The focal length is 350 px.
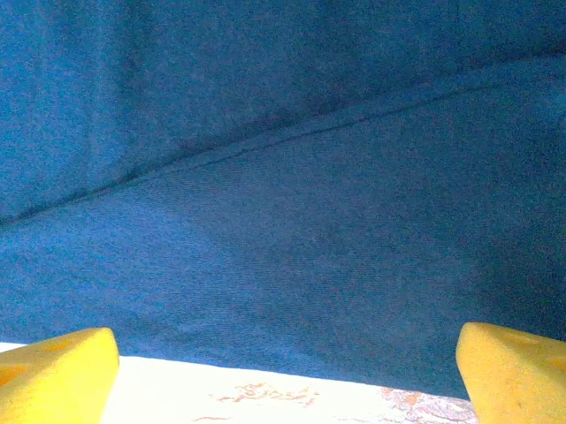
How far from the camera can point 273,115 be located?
0.108m

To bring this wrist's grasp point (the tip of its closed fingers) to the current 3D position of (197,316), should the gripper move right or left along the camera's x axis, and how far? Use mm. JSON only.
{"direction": "left", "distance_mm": 43}

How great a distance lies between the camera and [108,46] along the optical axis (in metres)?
0.125

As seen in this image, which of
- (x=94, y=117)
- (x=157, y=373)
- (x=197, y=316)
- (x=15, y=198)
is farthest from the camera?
(x=157, y=373)

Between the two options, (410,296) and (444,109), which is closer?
(444,109)

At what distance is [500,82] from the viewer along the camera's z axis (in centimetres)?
8.2

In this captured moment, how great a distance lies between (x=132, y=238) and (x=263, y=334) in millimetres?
75

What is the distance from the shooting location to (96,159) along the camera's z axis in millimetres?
150

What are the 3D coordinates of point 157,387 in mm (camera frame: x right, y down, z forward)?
(-83, 116, 226)

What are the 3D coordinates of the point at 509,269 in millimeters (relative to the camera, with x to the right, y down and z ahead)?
(65, 17, 98)

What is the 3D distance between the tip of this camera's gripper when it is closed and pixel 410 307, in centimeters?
4.6

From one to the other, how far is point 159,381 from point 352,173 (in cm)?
19.7

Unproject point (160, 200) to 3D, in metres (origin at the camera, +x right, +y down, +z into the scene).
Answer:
(-0.051, -0.005, 0.142)

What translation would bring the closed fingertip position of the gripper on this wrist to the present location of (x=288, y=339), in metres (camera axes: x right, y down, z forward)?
(0.001, 0.019, 0.053)

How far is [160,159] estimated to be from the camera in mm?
136

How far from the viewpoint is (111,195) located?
153 mm

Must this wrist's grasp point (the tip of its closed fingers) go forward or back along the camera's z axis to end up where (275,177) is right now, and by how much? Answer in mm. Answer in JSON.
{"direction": "forward", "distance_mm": 23}

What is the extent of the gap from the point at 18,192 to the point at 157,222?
0.102 metres

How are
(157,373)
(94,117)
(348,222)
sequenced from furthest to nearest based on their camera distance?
(157,373)
(94,117)
(348,222)

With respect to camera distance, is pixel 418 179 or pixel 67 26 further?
pixel 67 26

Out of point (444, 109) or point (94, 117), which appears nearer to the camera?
point (444, 109)

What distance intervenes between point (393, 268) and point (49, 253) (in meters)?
0.190

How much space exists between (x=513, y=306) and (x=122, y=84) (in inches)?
6.00

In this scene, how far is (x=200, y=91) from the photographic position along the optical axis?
0.382 feet

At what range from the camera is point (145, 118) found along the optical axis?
13.1cm

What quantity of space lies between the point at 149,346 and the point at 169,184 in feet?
0.362

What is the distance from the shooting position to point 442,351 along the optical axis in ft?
0.384
